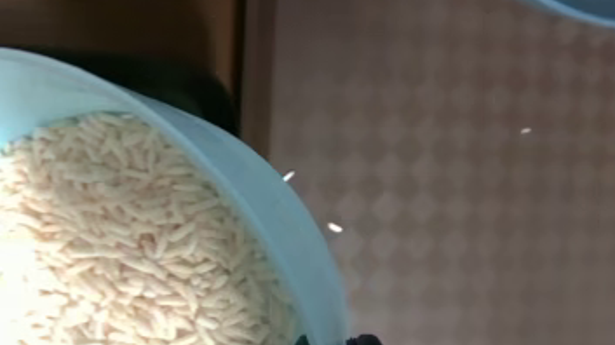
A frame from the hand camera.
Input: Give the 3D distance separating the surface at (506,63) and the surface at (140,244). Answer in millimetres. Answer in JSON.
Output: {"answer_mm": 203}
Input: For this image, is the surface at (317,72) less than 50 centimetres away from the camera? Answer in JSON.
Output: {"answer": true}
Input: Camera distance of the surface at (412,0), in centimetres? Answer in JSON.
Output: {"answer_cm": 25.3}
